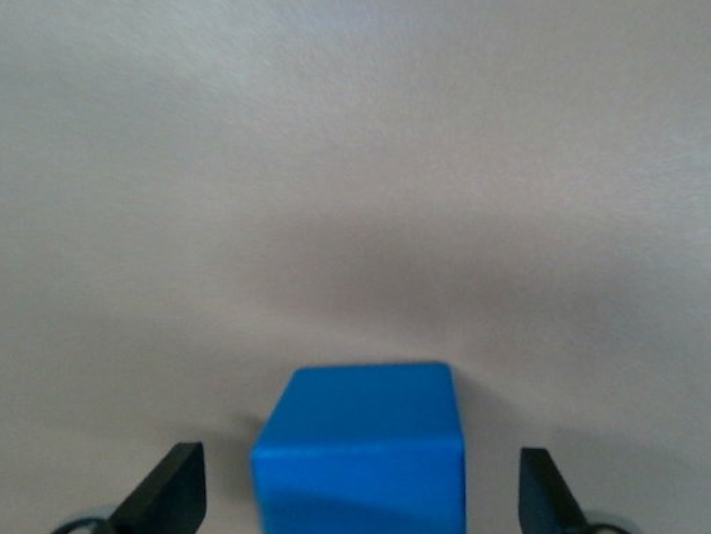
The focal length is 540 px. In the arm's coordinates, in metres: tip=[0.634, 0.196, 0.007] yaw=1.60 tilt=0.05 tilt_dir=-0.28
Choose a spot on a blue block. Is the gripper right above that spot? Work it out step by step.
Blue block: at (358, 457)
Where the gripper would land: (367, 460)
Error right in the image ~ 0.001 m
Error up in the image ~ 0.019 m
Image right, in the arm's axes = (cos(yaw), sin(yaw)) = (cos(1.60), sin(1.60)) = (-0.029, 1.000)
Image up, in the arm's axes = (-sin(yaw), cos(yaw)) = (-1.000, -0.029)
Move = error right * image right + error up * image up = 0.001 * (-0.029, 1.000) + 0.019 * (-1.000, -0.029) = (-0.019, 0.000) m
Goal = tip + move = (0.634, 0.196) + (-0.019, 0.000) = (0.615, 0.196) m
Length of the move = sqrt((-0.019)**2 + 0.000**2) = 0.019 m
Lined up (within 0.02 m)? 0.019 < 0.02, so yes
